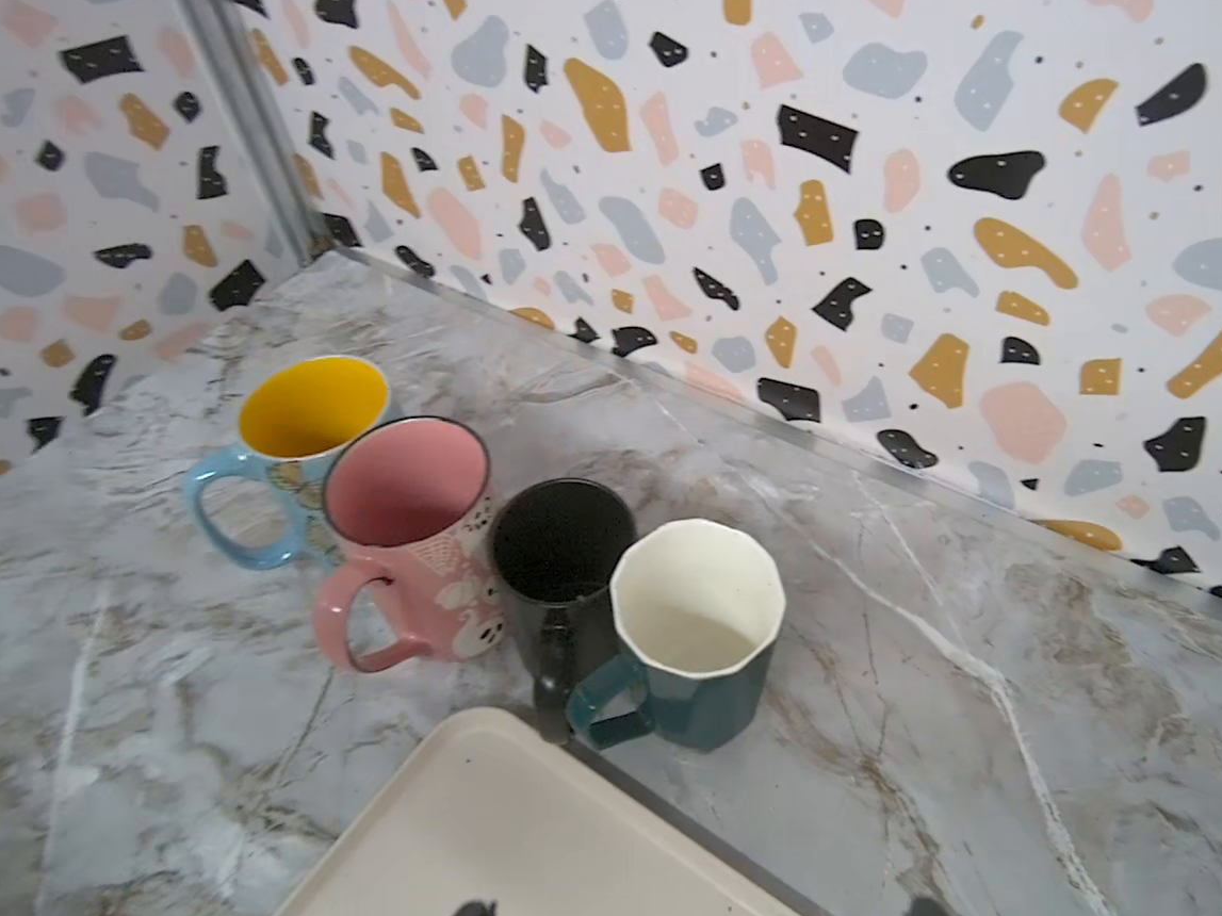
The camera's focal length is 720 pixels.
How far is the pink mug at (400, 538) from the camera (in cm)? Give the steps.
Physical size ≈ 12.6 cm
Opposite edges: (390, 422), (411, 657)
Size in pixels = √((411 − 390)² + (657 − 422)²) = 236 px
Depth = focal length × physical size / size in pixels = 720 × 12.6 / 236 = 38.4 cm
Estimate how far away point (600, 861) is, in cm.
37.5
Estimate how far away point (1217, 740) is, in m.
0.42
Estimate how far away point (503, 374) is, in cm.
60.8
